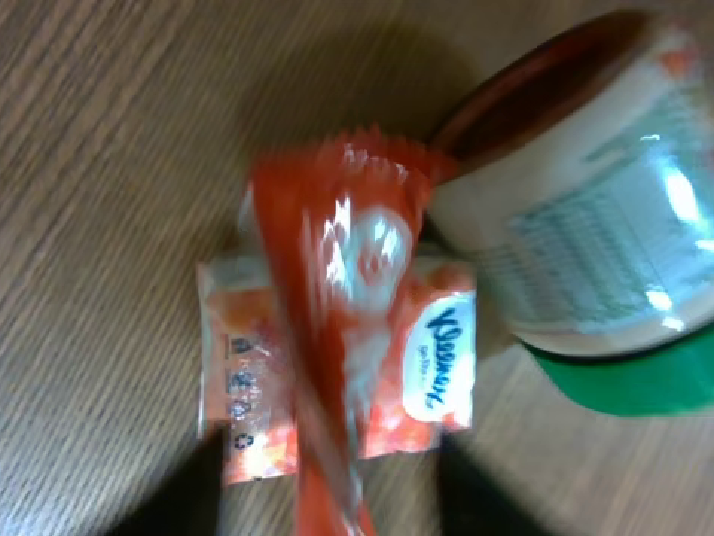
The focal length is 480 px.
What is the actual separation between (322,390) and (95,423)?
0.080m

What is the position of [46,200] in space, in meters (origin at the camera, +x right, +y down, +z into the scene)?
(-0.080, -0.017, 0.119)

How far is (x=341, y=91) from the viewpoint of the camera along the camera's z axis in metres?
0.144

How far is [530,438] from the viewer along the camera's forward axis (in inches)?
7.17

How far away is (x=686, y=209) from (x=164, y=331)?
0.131 m

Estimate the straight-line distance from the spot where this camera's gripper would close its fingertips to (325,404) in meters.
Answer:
0.013

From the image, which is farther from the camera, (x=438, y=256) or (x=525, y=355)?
(x=525, y=355)

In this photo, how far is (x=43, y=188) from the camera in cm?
11.9

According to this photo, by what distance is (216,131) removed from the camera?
5.21 inches

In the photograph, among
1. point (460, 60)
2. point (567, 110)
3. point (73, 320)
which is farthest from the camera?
point (460, 60)

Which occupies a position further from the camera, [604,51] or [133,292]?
[133,292]

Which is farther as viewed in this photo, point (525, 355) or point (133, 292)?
point (525, 355)

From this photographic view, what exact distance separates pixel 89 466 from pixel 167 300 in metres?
0.050

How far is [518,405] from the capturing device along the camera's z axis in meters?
0.179

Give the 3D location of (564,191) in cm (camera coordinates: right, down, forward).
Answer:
(4.5, -1.7, 10.7)

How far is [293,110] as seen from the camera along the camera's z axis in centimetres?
14.0

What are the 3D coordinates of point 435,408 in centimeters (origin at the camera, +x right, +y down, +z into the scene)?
(2.0, 3.6, 12.6)

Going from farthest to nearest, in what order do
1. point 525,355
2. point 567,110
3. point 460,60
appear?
point 525,355 → point 460,60 → point 567,110

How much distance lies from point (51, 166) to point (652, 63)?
14.0 centimetres

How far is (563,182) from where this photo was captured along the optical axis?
106 mm

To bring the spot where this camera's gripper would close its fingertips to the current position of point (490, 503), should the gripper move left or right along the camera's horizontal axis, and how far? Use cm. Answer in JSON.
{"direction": "right", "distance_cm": 2.3}

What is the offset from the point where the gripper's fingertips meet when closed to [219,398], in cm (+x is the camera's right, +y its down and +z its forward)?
(-2.7, -0.4, 1.7)

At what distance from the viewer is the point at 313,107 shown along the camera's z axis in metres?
0.142

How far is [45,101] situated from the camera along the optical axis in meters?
0.118

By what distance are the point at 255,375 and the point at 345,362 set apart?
0.108 feet

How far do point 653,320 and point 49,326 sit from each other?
0.491 ft

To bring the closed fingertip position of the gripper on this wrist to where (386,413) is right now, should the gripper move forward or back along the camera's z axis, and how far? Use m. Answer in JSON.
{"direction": "forward", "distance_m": 0.024}
